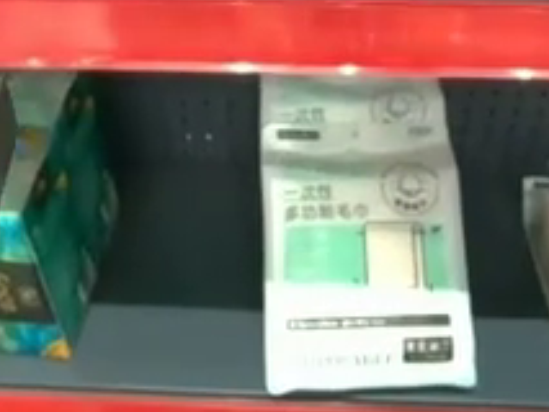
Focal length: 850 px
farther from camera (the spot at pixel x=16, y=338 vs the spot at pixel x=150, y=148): the spot at pixel x=150, y=148
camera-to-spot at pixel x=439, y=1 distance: 42 cm
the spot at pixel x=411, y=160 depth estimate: 76 cm
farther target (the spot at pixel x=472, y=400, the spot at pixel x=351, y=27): the spot at pixel x=472, y=400
